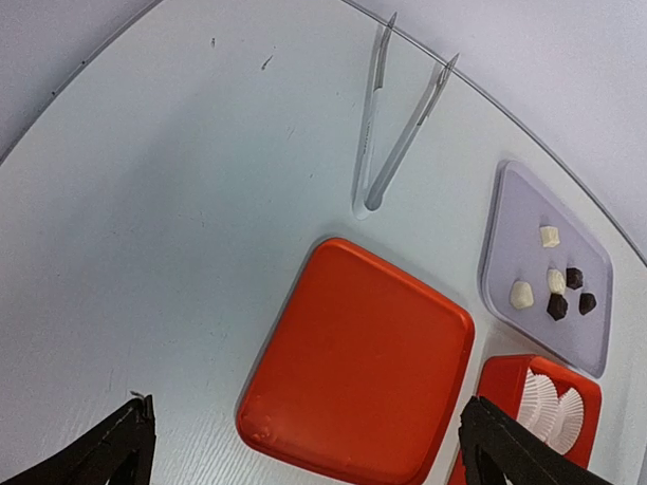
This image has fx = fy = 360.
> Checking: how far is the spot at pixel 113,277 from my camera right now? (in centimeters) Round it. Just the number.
24
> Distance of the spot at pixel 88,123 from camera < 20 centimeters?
No.
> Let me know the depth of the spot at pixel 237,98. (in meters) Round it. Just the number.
0.32
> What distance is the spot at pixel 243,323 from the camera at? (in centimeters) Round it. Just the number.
27
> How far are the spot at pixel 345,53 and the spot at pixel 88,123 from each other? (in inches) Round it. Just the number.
12
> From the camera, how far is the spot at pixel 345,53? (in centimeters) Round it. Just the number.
39
